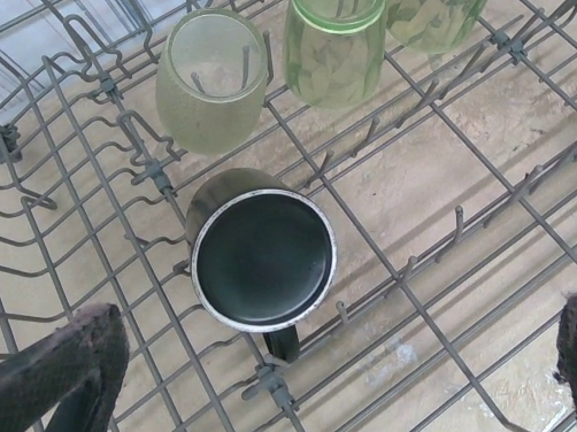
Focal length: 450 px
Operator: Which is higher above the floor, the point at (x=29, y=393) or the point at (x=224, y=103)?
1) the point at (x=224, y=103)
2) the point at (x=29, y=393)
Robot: 2) the point at (x=29, y=393)
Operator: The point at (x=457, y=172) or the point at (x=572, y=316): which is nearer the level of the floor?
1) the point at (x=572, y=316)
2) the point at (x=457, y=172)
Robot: 2) the point at (x=457, y=172)
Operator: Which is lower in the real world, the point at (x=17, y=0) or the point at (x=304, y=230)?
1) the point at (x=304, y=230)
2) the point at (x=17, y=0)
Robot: 2) the point at (x=17, y=0)
